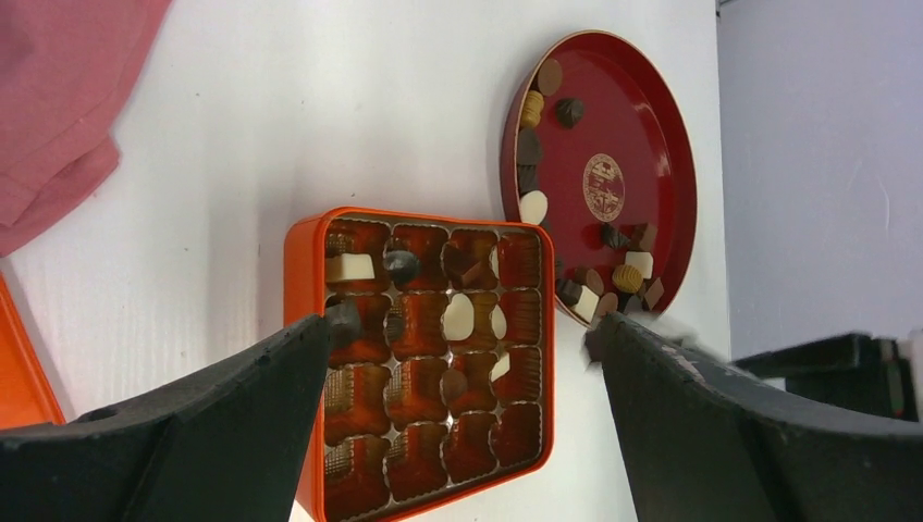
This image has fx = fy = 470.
After a horizontal flip (left swapped with right), which half of the image would the orange lid be in, right or left? -> Right
If the next step is grabbing the orange lid, which way, left or right in the camera image, should the gripper head? -> Left
Which half, bottom or top, does the red plate @ (629, 140) occupy after the frame is given a three-quarter turn anticlockwise? -> Bottom
